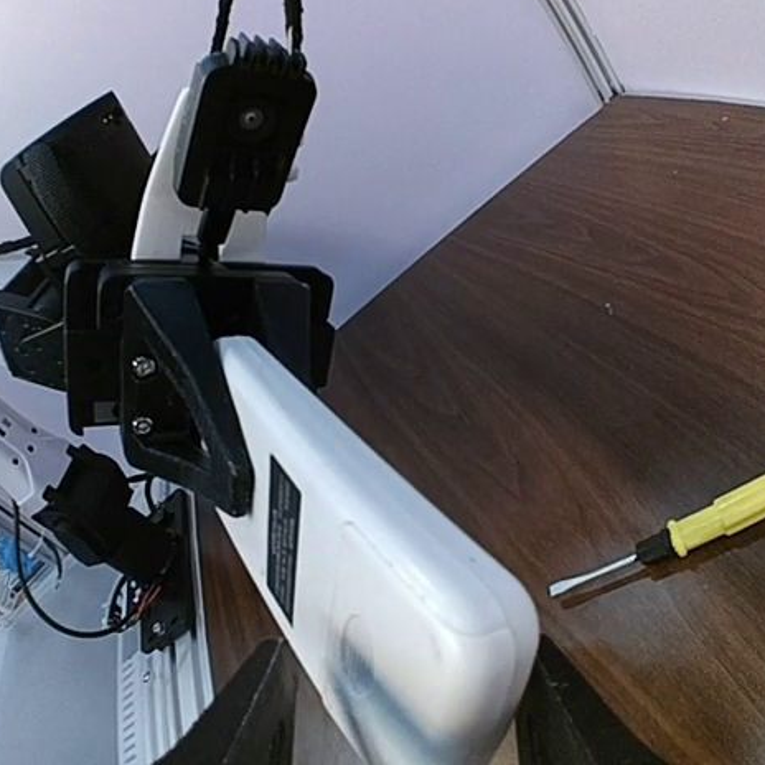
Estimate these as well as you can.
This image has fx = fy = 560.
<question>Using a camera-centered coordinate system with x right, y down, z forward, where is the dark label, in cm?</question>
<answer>(-2.4, 3.5, 11.2)</answer>
